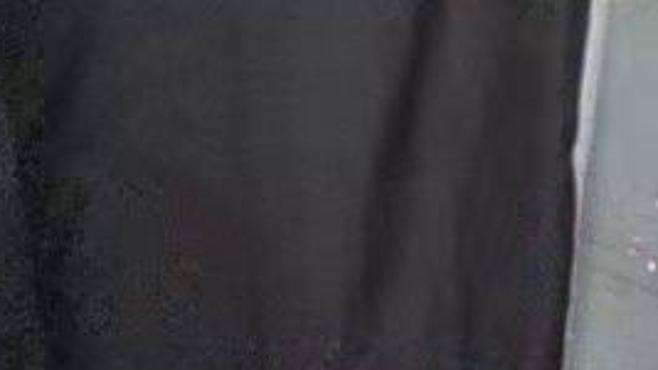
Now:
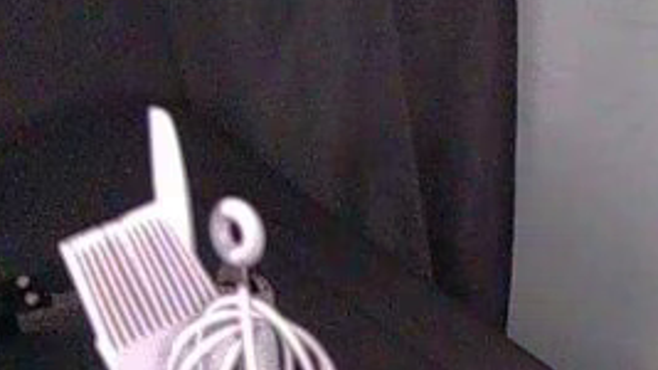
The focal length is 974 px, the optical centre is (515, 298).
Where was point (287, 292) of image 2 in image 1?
out of view
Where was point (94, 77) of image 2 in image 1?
out of view
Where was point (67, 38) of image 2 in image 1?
[179, 348]
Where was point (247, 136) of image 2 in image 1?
out of view
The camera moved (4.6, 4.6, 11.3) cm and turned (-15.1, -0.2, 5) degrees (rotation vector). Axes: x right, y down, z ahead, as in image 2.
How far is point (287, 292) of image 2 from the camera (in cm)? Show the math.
In image 1: out of view, so can't triangulate
Depth by eye ≈ 64.2 cm
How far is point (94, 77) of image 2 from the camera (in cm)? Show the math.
In image 1: out of view, so can't triangulate
Depth by eye ≈ 81.0 cm
